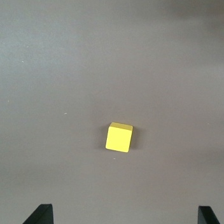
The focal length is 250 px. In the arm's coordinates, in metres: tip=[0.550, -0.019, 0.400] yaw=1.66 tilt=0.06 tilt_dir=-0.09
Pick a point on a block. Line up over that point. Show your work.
Block: pixel (119, 137)
Spot straight below the gripper: (139, 117)
Error right in the image ≈ -0.042 m
Error up in the image ≈ -0.035 m
Image right, in the arm's axes = (cos(yaw), sin(yaw)) = (cos(1.66), sin(1.66)) = (-0.089, 0.996)
Image up, in the arm's axes = (-sin(yaw), cos(yaw)) = (-0.996, -0.089)
Move = error right × image right + error up × image up = -0.042 × (-0.089, 0.996) + (-0.035) × (-0.996, -0.089) = (0.039, -0.039) m
Goal = tip + move = (0.550, -0.019) + (0.039, -0.039) = (0.589, -0.058) m
Length of the move = √(0.039² + (-0.039)²) = 0.055 m
Lined up already (within 0.02 m)? 0.055 ≥ 0.02, so no
